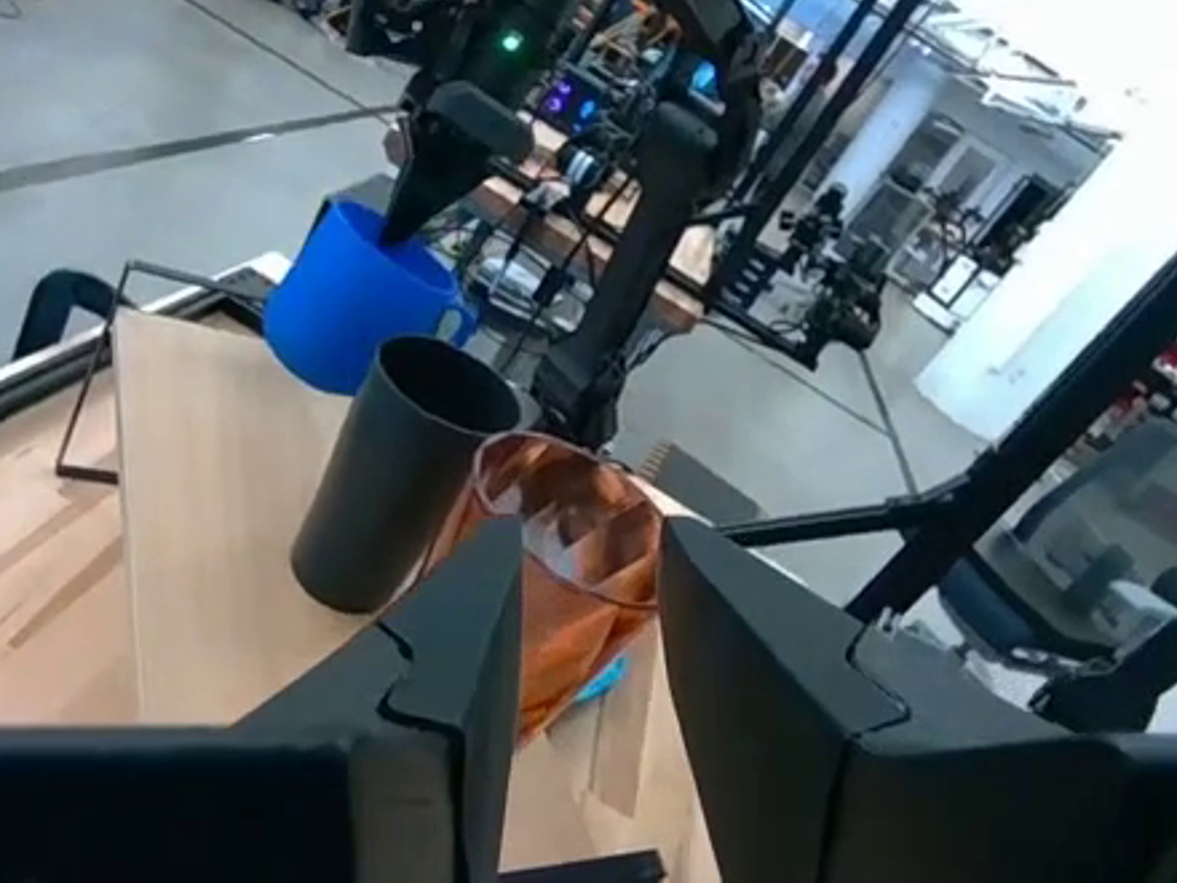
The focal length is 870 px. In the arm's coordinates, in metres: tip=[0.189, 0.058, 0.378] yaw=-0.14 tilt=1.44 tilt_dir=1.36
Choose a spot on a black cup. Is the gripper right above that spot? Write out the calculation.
Black cup: at (362, 549)
Spot straight below the gripper: below the image
Error right in the image ≈ 0.010 m
Error up in the image ≈ 0.248 m
Image right, in the arm's axes = (cos(yaw), sin(yaw)) = (cos(-0.14), sin(-0.14)) = (0.990, -0.140)
Image up, in the arm's axes = (-sin(yaw), cos(yaw)) = (0.140, 0.990)
Move = error right × image right + error up × image up = 0.010 × (0.990, -0.140) + 0.248 × (0.140, 0.990) = (0.045, 0.244) m
New position = tip + move = (0.189, 0.058) + (0.045, 0.244) = (0.234, 0.302) m
Length of the move = √(0.045² + 0.244²) = 0.248 m
Lined up (within 0.02 m)? 0.248 ≥ 0.02, so no
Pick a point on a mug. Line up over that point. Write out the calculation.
Mug: at (367, 292)
Spot straight below the gripper: below the image
Error right in the image ≈ -0.039 m
Error up in the image ≈ 0.383 m
Image right, in the arm's axes = (cos(yaw), sin(yaw)) = (cos(-0.14), sin(-0.14)) = (0.990, -0.140)
Image up, in the arm's axes = (-sin(yaw), cos(yaw)) = (0.140, 0.990)
Move = error right × image right + error up × image up = -0.039 × (0.990, -0.140) + 0.383 × (0.140, 0.990) = (0.015, 0.385) m
New position = tip + move = (0.189, 0.058) + (0.015, 0.385) = (0.204, 0.443) m
Length of the move = √(0.015² + 0.385²) = 0.385 m
Lined up before the move (within 0.02 m)? 0.385 ≥ 0.02, so no
